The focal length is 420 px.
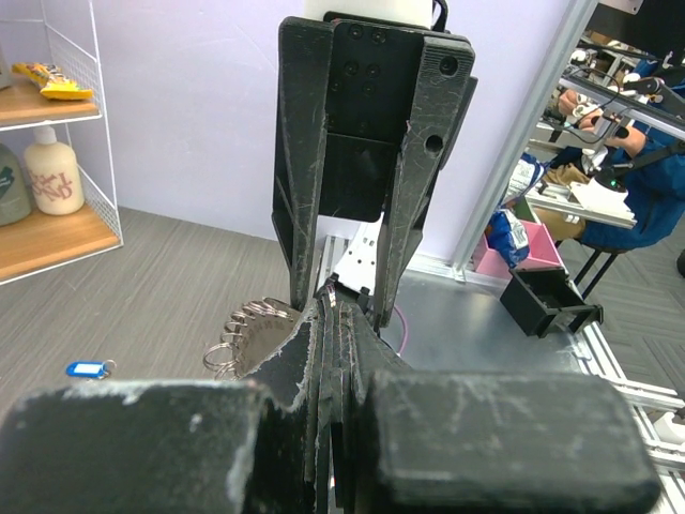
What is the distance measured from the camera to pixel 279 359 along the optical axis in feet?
0.296

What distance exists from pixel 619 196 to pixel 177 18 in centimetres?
129.3

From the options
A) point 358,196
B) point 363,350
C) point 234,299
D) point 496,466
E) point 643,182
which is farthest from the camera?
point 643,182

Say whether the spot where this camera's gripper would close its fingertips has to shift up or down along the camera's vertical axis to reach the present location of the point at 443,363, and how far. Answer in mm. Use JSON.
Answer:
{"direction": "down", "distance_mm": 156}

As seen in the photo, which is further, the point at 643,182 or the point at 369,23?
the point at 643,182

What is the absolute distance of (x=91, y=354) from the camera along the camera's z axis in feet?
1.905

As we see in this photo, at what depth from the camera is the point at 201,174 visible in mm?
839

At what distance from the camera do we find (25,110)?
22.28 inches

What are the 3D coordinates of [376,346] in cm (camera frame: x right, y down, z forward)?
(0.8, 2.0, 9.8)

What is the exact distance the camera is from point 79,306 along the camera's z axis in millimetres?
639

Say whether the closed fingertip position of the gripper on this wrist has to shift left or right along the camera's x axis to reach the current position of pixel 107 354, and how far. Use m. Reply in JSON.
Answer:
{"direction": "left", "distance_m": 0.329}

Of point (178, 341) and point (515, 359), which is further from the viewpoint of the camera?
point (515, 359)

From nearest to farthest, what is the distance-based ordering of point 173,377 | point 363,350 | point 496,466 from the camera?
point 496,466 → point 363,350 → point 173,377

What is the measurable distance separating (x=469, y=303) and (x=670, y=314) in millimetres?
2396

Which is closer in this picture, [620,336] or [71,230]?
[71,230]

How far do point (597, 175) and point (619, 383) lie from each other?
0.811 metres

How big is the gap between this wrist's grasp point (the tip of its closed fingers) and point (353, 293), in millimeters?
413

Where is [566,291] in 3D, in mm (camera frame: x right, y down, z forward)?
(467, 68, 873)

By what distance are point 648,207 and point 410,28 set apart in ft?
4.929

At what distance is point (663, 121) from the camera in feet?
2.447

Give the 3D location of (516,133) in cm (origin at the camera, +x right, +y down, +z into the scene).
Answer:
(30.4, -22.2, 73.5)

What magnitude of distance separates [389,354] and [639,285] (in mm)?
3214

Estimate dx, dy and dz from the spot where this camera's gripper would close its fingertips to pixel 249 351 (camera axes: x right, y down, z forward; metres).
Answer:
(-0.039, 0.024, 0.042)

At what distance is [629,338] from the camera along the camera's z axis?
2.224m

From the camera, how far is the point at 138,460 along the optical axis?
3.0cm

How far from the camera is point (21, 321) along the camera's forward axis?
59.7 centimetres

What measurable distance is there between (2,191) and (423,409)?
2.880 ft
